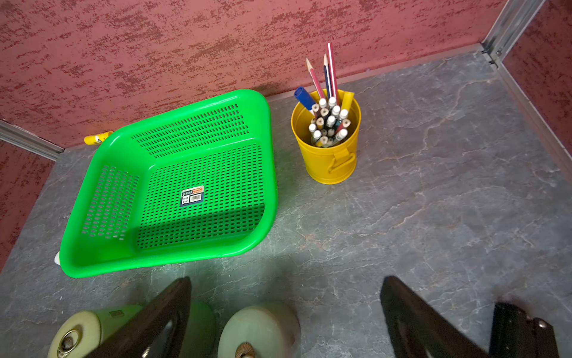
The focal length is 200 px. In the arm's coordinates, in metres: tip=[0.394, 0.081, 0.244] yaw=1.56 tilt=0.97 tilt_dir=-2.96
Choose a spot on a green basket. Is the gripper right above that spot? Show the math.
Green basket: at (177, 198)
Spot straight below the gripper: (328, 289)
Gap right in the image ≈ -0.299 m
Gap up in the image ≈ 0.159 m
Image right, in the arm's axes = (cos(yaw), sin(yaw)) = (cos(1.56), sin(1.56)) = (0.011, 1.000)
Image up, in the arm's axes = (-sin(yaw), cos(yaw)) = (-1.000, 0.011)
Move = gap right × image right + gap up × image up = -0.299 × (0.011, 1.000) + 0.159 × (-1.000, 0.011) = (-0.162, -0.297) m
Goal = tip + move = (0.394, 0.081) + (-0.162, -0.297) = (0.232, -0.216) m
Length of the move = √((-0.162)² + (-0.297)²) = 0.338 m
Lined up (within 0.02 m)? 0.338 ≥ 0.02, so no
